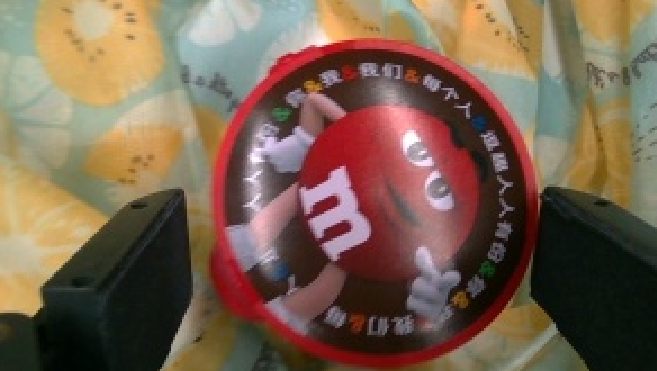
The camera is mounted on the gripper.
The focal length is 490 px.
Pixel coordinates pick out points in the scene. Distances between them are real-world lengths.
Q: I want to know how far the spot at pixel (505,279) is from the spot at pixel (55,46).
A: approx. 0.136 meters
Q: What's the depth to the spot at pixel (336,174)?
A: approx. 0.085 meters
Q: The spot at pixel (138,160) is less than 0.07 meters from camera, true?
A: no
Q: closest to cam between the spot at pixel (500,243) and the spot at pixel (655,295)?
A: the spot at pixel (655,295)
